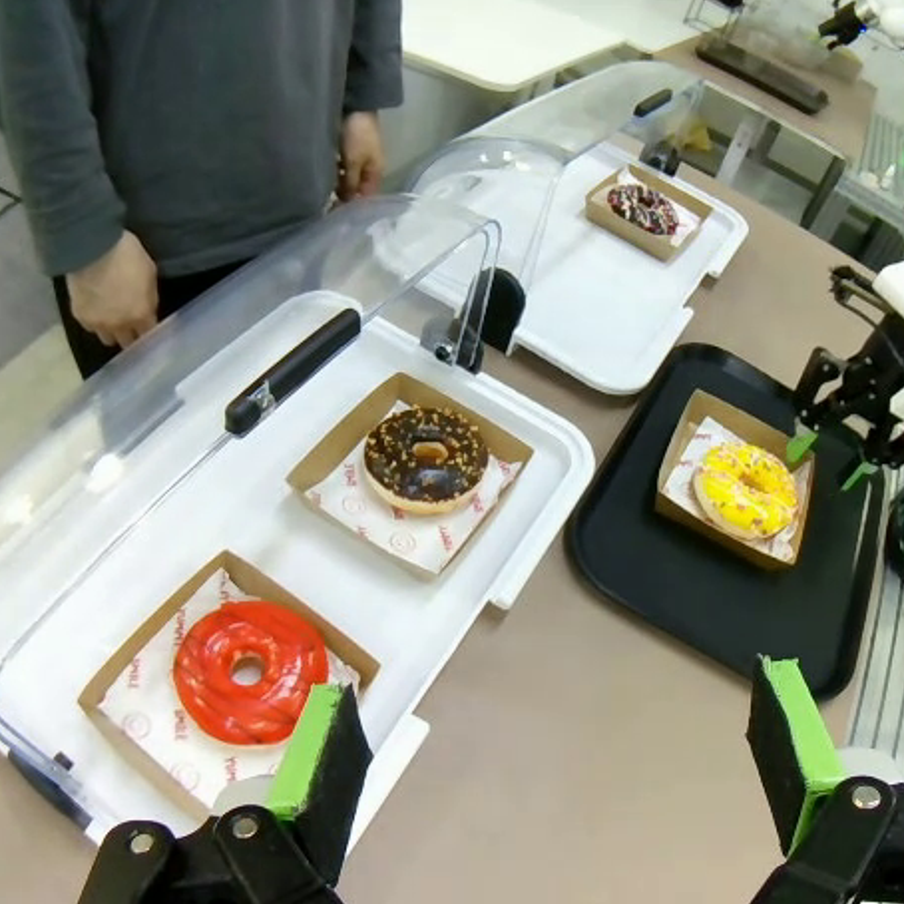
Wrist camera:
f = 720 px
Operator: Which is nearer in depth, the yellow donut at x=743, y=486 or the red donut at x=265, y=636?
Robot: red donut
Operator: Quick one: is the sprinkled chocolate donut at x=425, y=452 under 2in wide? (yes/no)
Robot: No
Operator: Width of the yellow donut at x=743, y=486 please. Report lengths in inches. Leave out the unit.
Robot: 3.6
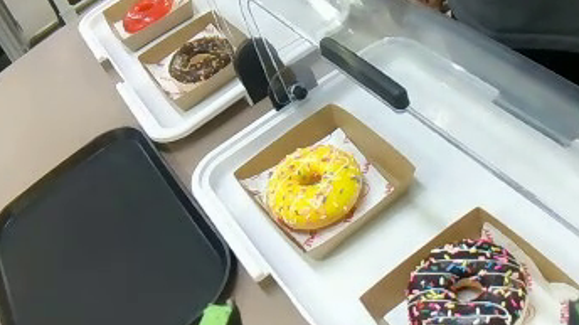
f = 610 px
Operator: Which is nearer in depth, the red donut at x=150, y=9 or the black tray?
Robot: black tray
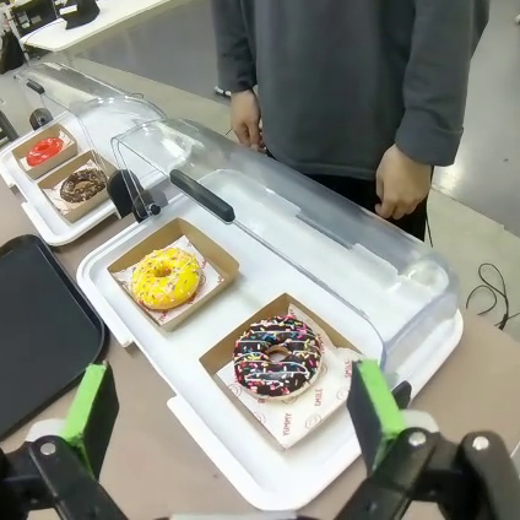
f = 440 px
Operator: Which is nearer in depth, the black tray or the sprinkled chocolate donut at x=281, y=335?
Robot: sprinkled chocolate donut
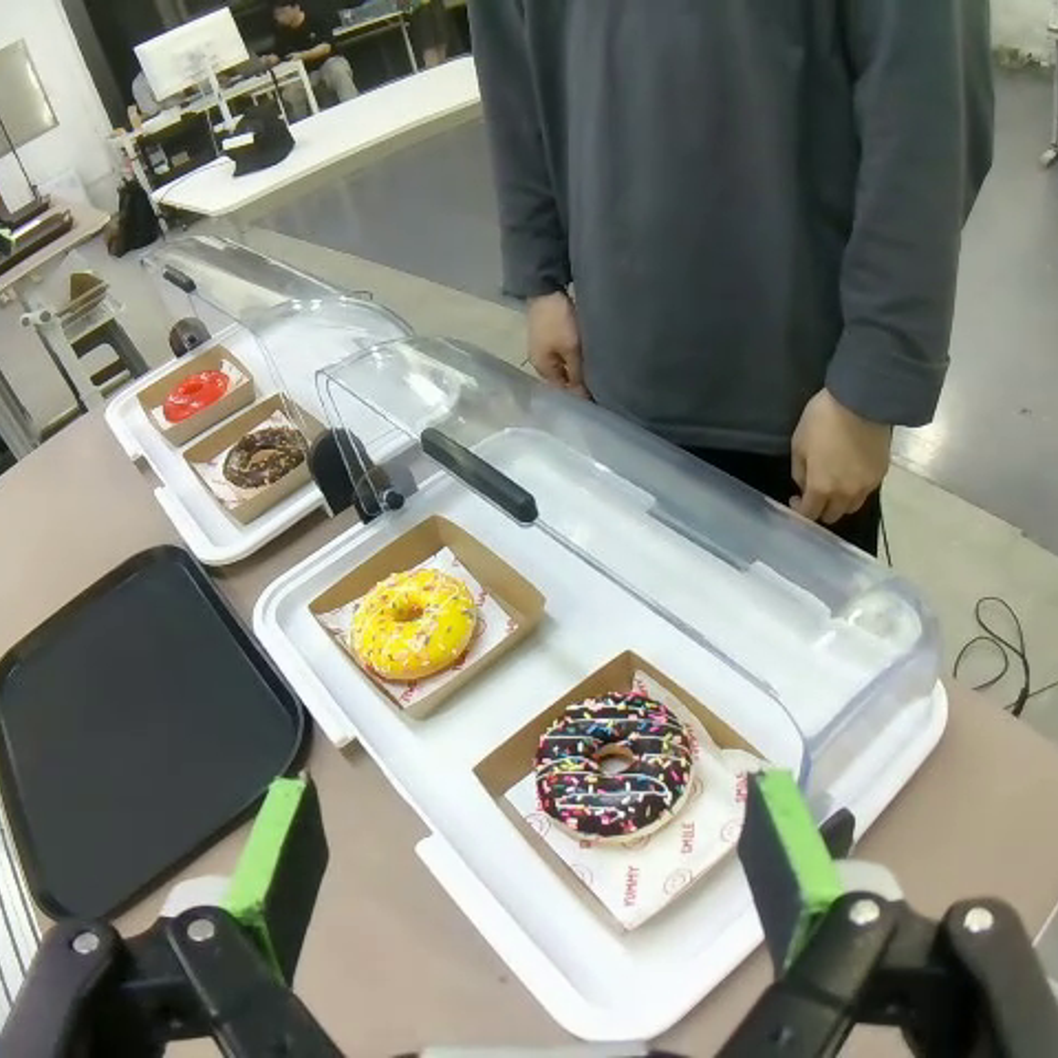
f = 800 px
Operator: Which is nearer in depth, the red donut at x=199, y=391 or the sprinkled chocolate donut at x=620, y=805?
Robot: sprinkled chocolate donut
